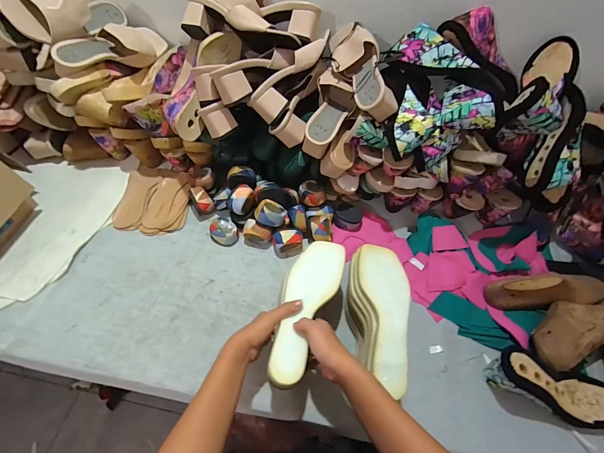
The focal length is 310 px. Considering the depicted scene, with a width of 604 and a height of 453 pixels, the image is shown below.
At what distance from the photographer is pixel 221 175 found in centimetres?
71.7

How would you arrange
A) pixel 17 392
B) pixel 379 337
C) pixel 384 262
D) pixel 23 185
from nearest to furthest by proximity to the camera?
pixel 379 337 → pixel 384 262 → pixel 23 185 → pixel 17 392

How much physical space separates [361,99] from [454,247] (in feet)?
1.236

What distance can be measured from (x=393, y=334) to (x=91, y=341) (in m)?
0.510

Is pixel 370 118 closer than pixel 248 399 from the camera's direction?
No

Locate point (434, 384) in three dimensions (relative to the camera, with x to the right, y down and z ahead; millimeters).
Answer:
(234, 279, 554)

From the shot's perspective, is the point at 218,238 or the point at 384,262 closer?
the point at 384,262

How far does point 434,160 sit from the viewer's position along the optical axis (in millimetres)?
597

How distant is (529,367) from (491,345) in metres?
0.090

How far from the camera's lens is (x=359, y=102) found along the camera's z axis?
1.835 feet

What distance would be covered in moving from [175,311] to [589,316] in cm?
74.5

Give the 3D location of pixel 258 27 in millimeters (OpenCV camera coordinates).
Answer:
(-76, -347, 543)

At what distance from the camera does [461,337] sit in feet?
1.942

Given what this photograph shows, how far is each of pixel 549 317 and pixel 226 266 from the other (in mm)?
616

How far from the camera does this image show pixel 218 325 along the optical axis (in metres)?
0.581

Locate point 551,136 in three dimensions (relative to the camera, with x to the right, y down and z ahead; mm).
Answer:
(476, -171, 596)

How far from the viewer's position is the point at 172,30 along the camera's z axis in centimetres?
72.1

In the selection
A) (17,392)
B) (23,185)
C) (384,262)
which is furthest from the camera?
(17,392)

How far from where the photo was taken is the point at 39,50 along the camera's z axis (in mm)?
678

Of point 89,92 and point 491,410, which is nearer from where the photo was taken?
point 491,410

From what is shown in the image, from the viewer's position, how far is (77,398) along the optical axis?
1114mm

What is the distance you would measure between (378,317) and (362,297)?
4.2 cm

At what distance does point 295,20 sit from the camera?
579 millimetres
